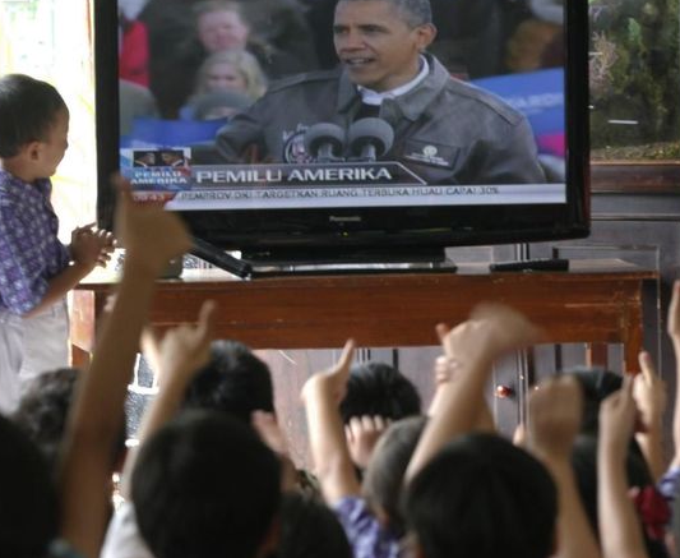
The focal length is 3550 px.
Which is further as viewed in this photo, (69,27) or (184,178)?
(69,27)

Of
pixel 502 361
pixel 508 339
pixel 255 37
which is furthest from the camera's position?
pixel 502 361

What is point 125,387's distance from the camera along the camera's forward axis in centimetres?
381

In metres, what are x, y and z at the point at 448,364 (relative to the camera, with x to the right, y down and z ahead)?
(0.14, 0.11, 4.68)

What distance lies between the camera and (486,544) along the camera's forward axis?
3365 millimetres

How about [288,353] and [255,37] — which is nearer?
[255,37]

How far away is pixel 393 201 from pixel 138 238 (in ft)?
15.6

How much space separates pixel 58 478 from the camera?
12.3 feet

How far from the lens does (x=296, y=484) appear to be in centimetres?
521

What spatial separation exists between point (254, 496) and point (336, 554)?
0.60 metres

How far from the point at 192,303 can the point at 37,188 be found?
467 millimetres

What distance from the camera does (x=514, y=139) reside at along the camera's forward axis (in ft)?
28.2

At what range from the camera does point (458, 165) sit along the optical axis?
861 cm

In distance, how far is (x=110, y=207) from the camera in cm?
854

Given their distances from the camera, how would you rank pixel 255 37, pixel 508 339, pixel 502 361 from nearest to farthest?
pixel 508 339 → pixel 255 37 → pixel 502 361

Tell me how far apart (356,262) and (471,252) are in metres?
1.66

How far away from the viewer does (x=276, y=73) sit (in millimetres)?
8555

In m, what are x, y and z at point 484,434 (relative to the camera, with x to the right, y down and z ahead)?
(0.15, 0.16, 3.59)

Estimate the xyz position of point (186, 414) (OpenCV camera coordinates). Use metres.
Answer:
(-0.16, 0.14, 3.64)

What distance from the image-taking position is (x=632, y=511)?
4.05 m

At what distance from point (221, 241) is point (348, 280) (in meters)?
0.47

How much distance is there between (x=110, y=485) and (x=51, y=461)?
0.14m

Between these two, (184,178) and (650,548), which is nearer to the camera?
(650,548)
